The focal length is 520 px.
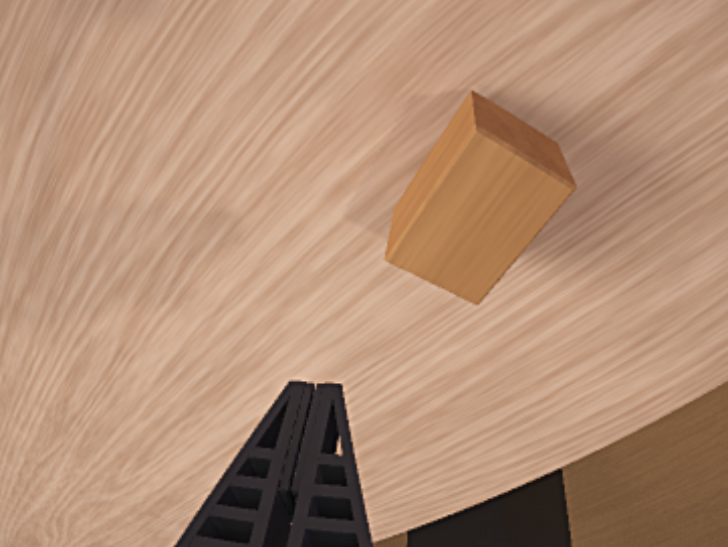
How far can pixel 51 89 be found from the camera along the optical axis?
8.87 inches

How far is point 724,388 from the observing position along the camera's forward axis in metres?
1.386

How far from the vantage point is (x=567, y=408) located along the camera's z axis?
1.018ft

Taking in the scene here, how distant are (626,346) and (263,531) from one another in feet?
0.799

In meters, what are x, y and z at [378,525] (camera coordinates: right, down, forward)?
(0.008, 0.230, 0.439)

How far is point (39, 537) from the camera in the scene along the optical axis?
695 mm

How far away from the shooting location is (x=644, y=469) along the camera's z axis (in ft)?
5.552

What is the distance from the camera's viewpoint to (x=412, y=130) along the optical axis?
21.7 cm

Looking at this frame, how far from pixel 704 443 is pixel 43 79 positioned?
6.843ft

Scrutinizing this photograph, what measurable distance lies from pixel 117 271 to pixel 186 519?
1.101 feet

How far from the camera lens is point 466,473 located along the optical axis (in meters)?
0.368

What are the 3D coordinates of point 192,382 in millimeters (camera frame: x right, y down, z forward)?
(-120, 74, 344)

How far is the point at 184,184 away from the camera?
0.818ft

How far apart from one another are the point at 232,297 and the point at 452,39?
18.1cm
